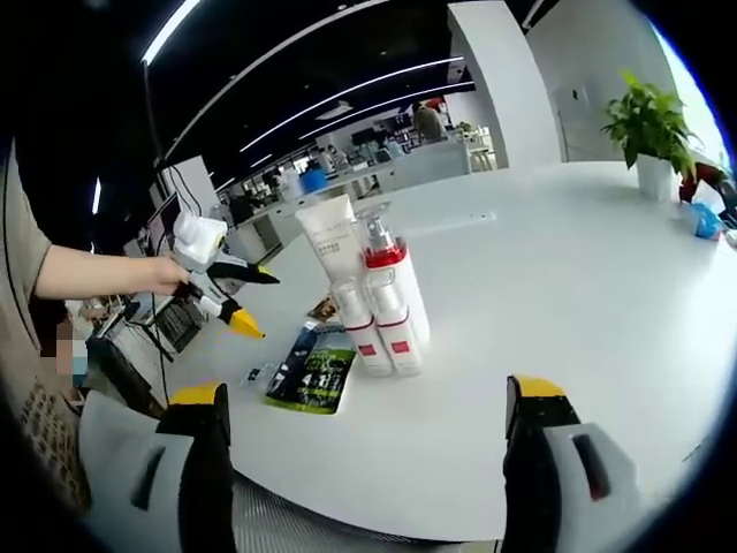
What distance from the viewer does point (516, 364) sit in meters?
0.197

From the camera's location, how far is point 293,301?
0.489m

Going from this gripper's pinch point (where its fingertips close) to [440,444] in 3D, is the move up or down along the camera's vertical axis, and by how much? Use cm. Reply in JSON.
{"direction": "down", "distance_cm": 8.7}

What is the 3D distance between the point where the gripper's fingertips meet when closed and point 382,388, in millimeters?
129

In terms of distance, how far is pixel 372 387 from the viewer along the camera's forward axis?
24.5 centimetres

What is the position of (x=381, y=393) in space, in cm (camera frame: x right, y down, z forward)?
(1.6, 12.4, 23.4)

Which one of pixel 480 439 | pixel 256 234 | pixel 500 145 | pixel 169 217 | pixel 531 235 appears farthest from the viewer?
pixel 256 234

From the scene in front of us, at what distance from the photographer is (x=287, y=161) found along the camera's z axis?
485.6 centimetres

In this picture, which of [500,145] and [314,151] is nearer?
[500,145]

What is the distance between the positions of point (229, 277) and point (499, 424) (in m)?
0.402

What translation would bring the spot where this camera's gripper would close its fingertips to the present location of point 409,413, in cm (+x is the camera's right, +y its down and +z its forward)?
(2.9, 7.5, 7.5)

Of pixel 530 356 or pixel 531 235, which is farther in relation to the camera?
pixel 531 235

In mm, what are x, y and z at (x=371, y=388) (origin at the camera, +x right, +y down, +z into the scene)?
(5, 123, 244)

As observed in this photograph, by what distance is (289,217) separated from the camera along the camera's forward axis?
2.858 metres

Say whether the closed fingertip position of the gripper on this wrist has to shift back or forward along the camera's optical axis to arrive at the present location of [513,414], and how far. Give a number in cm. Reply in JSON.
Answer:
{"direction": "back", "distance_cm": 5.6}

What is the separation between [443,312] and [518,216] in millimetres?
345

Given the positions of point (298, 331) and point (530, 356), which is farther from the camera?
point (298, 331)

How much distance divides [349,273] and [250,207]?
144.66 inches

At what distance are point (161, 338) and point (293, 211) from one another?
6.786ft

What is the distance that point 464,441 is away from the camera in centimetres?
15.6

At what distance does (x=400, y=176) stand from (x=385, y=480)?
1.298m

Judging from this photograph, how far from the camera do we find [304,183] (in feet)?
9.118

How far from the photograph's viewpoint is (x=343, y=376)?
26.7cm

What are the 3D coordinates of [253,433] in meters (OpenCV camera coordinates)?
(-0.136, 0.191, 0.224)

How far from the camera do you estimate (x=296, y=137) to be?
184.34 inches

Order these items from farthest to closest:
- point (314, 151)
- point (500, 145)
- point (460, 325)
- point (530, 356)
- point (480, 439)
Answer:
point (314, 151) > point (500, 145) > point (460, 325) > point (530, 356) > point (480, 439)

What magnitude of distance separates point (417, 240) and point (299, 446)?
1.507 feet
